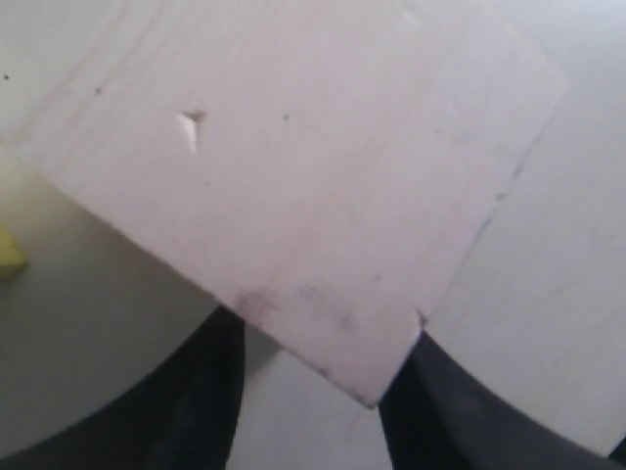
nearer to lens (point (x=173, y=195) / point (x=578, y=163)) ... point (x=173, y=195)
lens-to-point (x=121, y=245) distance ... 6.1 inches
farther from lens, point (x=65, y=431) or point (x=237, y=107) ... point (x=237, y=107)
farther of point (x=459, y=76) and point (x=614, y=196) ... point (x=614, y=196)
